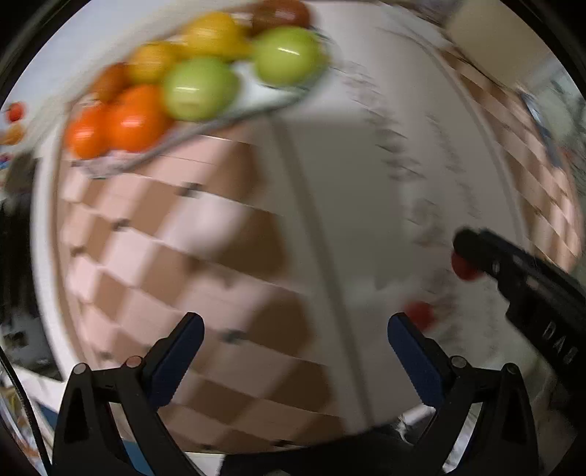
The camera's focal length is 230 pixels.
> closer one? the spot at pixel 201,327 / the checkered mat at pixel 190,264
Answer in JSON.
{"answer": "spot at pixel 201,327"}
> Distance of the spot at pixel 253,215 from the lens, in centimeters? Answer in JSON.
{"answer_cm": 17.3}
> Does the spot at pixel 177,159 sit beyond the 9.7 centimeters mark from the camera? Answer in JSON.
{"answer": true}
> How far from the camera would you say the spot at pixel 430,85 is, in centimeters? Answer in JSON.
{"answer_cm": 17.7}
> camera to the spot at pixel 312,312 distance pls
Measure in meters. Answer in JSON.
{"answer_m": 0.169}
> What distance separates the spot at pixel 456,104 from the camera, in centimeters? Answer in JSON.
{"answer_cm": 17.6}
